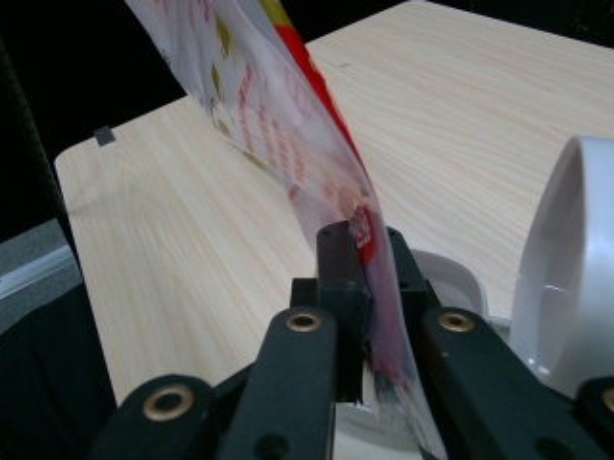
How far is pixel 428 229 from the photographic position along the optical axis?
32.5 cm

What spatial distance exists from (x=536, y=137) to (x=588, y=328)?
35.1 centimetres

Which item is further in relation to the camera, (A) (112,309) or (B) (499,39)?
(B) (499,39)

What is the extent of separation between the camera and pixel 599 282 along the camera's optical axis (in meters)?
0.080

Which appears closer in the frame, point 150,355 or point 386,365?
point 386,365

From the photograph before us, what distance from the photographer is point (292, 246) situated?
34.1 centimetres

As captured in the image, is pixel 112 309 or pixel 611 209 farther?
pixel 112 309

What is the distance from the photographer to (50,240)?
138.8 centimetres

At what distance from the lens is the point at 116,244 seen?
0.386 m

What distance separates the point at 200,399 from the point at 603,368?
8.1 cm

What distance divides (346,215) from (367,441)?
0.158 metres

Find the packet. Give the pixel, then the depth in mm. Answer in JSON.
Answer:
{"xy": [298, 123], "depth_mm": 109}

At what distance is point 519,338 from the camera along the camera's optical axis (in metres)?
0.150

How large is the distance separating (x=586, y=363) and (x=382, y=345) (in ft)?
0.143

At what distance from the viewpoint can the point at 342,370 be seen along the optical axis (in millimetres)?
82

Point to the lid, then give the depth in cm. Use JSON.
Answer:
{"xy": [584, 259], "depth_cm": 8.2}

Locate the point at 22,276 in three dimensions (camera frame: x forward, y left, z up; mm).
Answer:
(1300, 878, -145)

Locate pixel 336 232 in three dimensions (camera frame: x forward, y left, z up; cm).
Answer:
(10.7, -0.8, -0.1)

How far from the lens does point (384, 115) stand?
447 millimetres
